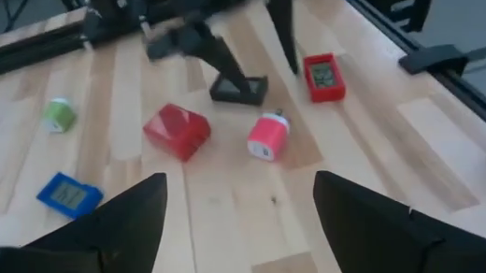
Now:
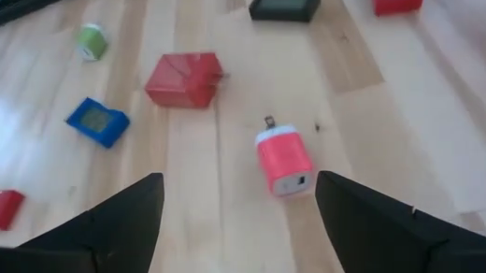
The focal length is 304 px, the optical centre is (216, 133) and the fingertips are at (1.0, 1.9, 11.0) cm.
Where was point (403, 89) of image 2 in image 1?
[338, 166]
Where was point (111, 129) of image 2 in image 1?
[86, 205]
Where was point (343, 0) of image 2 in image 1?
[287, 88]
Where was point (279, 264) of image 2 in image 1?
out of view
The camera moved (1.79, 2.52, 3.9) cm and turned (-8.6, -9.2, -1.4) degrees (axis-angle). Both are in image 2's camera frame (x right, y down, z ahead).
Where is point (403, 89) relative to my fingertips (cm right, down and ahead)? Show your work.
Match in image 1: (338, 166)
Lens distortion: small
With the camera's turn undone = (338, 166) rotated by (8.6, 9.2, 1.4) degrees = (398, 125)
Disparity in y = 125 - 89 = 36 px
Pixels from centre = 125 - 133 = -8 px
Depth = (focal length · move down - pixels from centre · move ahead) / disparity = (304 · 2.52 - (-8) · 3.9) / 36 = (766.08 - (-31.2)) / 36 = 797.28 / 36 = 22.1 cm
Right of the camera = (x - centre x) · depth / focal length = (403 - 216) · 22.1 / 304 = 13.6 cm
Down from the camera = (y - centre y) · depth / focal length = (89 - 133) · 22.1 / 304 = -3.2 cm
From the fingertips = (right, down, depth) - fingertips = (13.6, -3.2, 22.1) - (1.0, 1.9, 11.0) = (12.6, -5.1, 11.1) cm
If I closed now, would that point be between the fingertips? no
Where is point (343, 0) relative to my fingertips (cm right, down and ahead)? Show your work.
Match in image 1: (287, 88)
Lens distortion: small
With the camera's turn undone = (287, 88) rotated by (8.6, 9.2, 1.4) degrees = (346, 39)
Disparity in y = 39 - 0 = 39 px
Pixels from centre = 39 - 133 = -94 px
Depth = (focal length · move down - pixels from centre · move ahead) / disparity = (304 · 2.52 - (-94) · 3.9) / 39 = (766.08 - (-366.6)) / 39 = 1132.68 / 39 = 29.0 cm
Right of the camera = (x - centre x) · depth / focal length = (343 - 216) · 29.0 / 304 = 12.1 cm
Down from the camera = (y - centre y) · depth / focal length = (0 - 133) · 29.0 / 304 = -12.7 cm
From the fingertips = (right, down, depth) - fingertips = (12.1, -12.7, 29.0) - (1.0, 1.9, 11.0) = (11.1, -14.6, 18.0) cm
If I closed now, would that point be between the fingertips? no
